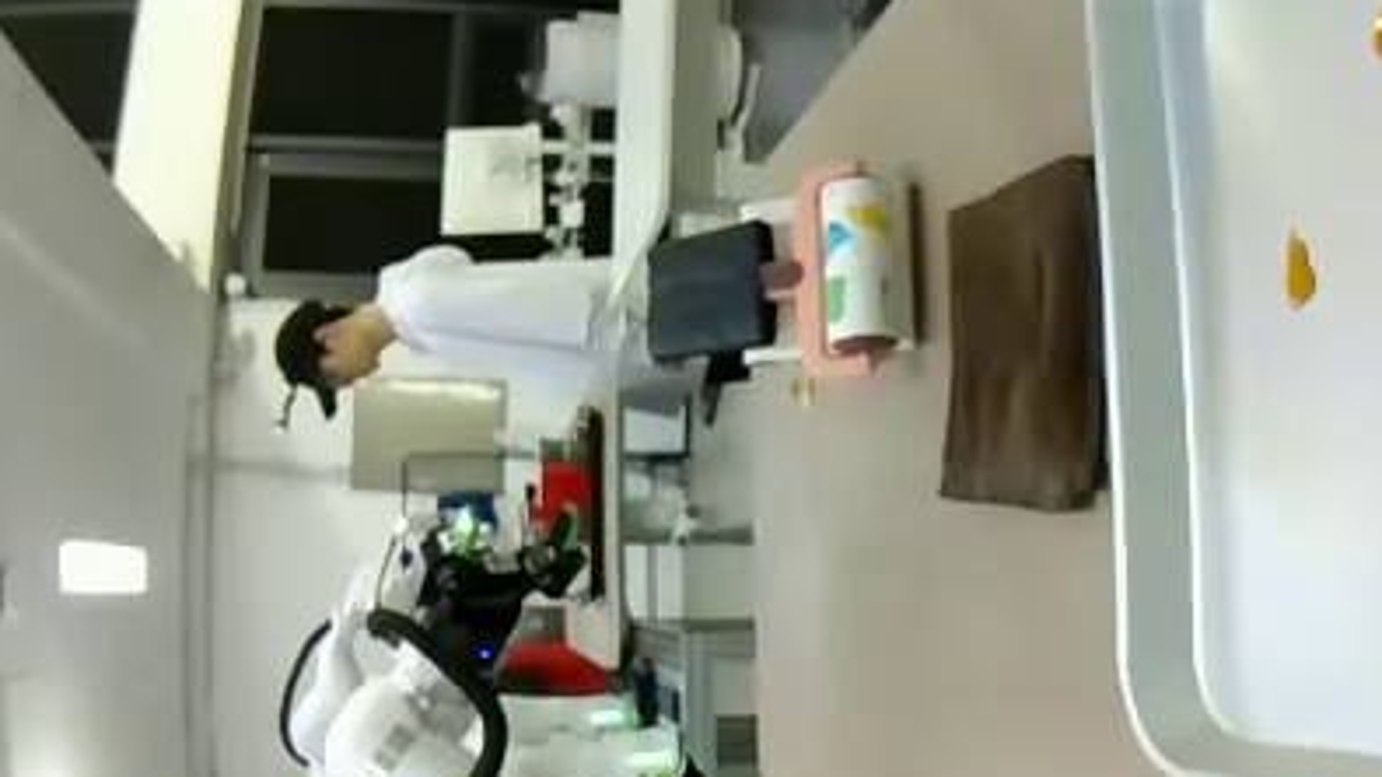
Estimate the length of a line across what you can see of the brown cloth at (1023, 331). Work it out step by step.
Real size: about 15.8 cm
Endpoints: (1023, 180), (1023, 505)
Size in pixels = 505 - 180 = 325 px
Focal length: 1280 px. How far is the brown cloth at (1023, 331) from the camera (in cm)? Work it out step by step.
Distance = focal length * real size / size in pixels = 1280 * 15.8 / 325 = 62.2 cm
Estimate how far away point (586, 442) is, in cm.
251.7
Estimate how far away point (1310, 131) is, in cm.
40.4
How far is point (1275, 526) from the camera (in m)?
0.423
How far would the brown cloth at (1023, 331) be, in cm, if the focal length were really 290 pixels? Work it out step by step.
Distance = focal length * real size / size in pixels = 290 * 15.8 / 325 = 14.1 cm
